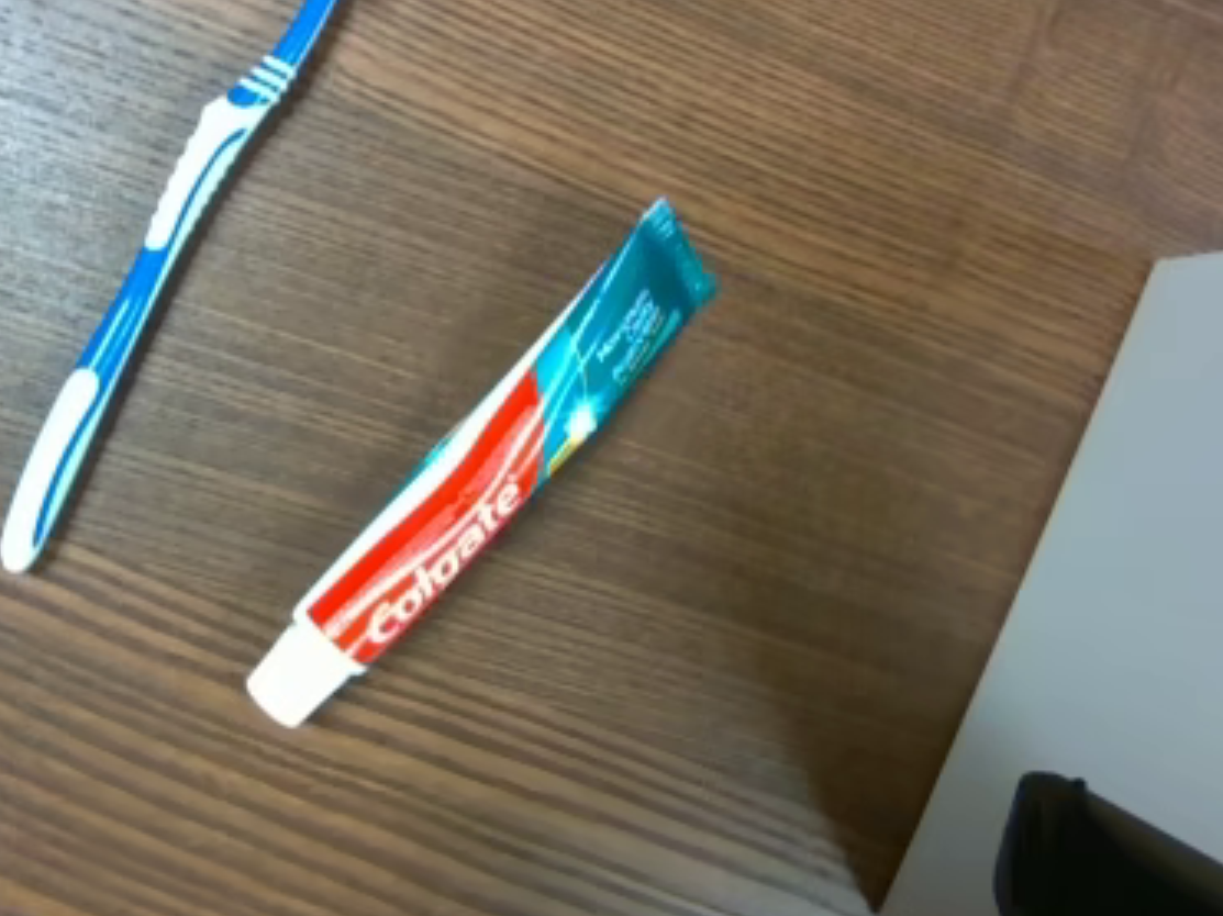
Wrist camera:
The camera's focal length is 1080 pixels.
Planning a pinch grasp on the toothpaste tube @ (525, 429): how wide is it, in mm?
22 millimetres
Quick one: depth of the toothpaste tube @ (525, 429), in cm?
23.6 centimetres
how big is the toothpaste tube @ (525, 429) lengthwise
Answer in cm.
14.2 centimetres
